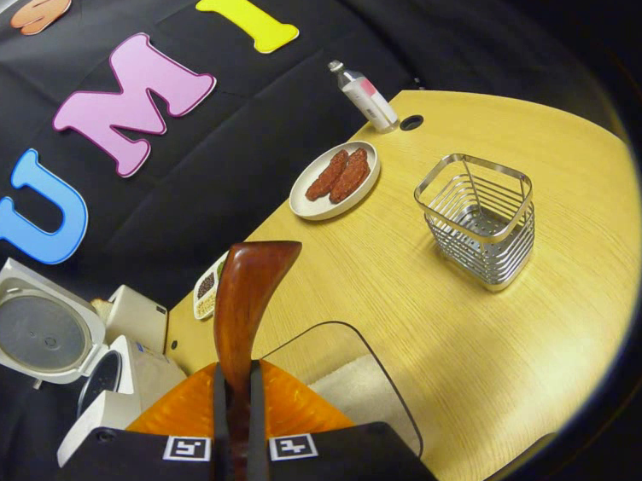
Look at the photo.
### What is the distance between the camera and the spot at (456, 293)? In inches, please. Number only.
10.1

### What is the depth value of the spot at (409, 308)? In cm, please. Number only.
28.0

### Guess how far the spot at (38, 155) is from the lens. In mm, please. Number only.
375

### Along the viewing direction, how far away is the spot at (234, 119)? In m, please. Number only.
0.586

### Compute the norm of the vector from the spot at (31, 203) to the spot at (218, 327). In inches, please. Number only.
31.1

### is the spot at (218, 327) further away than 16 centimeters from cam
no

